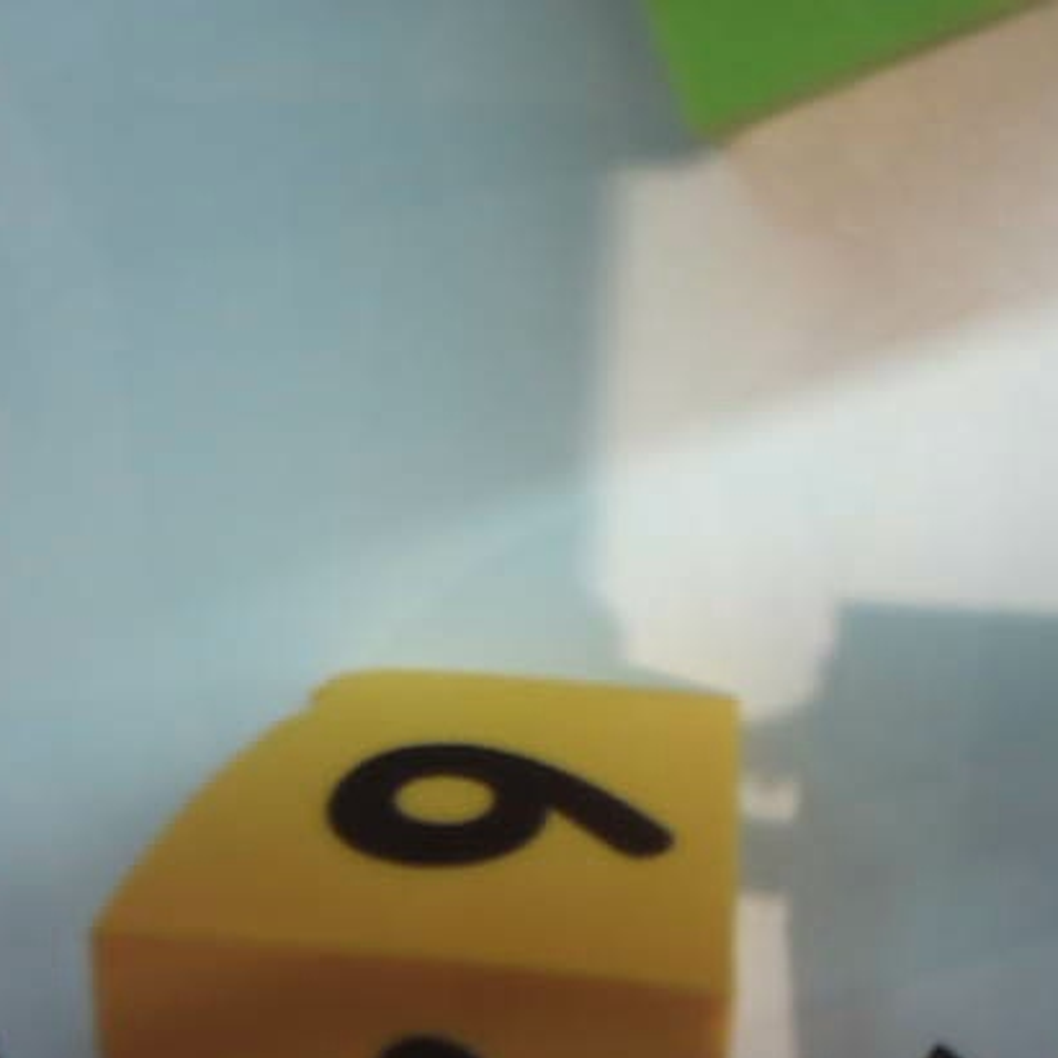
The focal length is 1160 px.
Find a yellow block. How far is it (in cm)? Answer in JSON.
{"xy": [420, 956], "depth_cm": 8.5}
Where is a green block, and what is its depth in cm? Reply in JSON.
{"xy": [804, 52], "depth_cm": 6.1}
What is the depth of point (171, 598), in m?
0.136
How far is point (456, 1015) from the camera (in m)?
0.085
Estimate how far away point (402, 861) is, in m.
0.096
